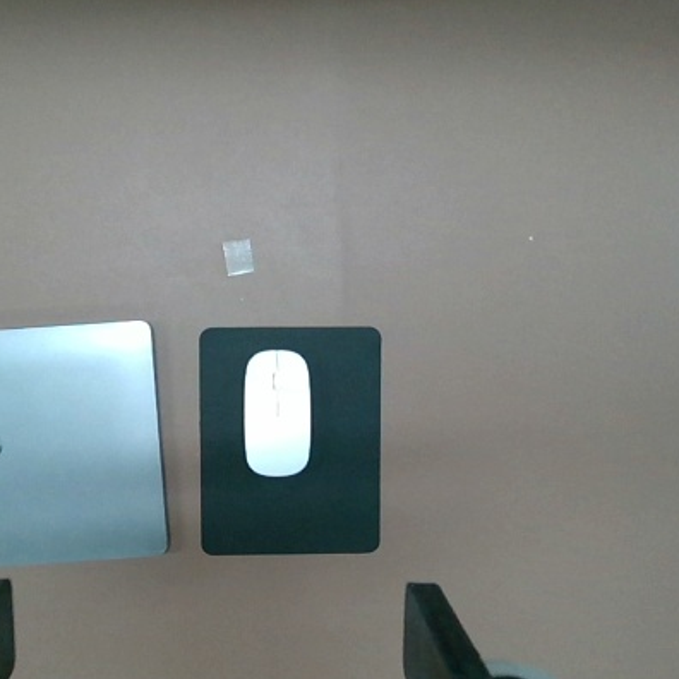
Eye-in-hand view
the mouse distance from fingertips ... 17 inches
